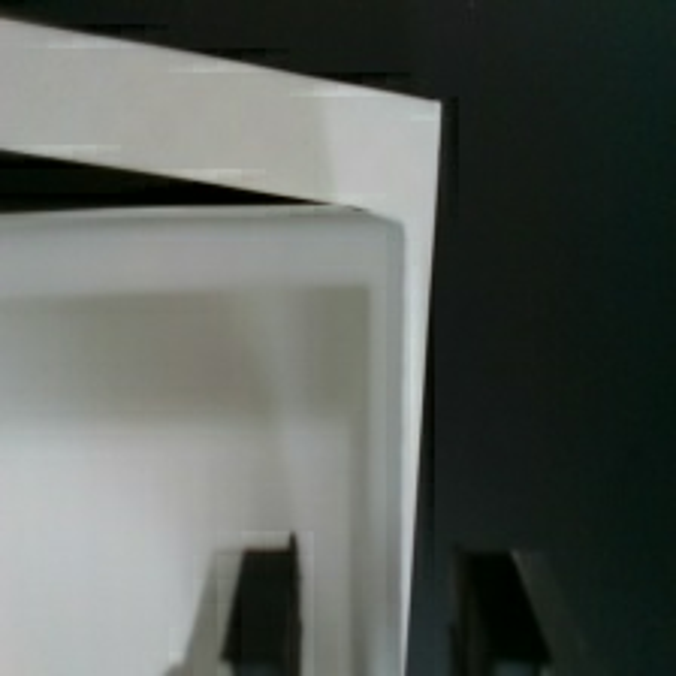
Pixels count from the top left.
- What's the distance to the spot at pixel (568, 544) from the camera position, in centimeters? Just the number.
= 19.4
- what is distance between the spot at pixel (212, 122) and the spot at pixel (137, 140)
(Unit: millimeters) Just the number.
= 22
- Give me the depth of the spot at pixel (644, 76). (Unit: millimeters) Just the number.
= 181
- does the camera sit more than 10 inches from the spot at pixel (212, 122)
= No
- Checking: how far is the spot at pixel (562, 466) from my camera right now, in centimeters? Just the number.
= 19.1
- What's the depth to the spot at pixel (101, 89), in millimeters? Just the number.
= 137
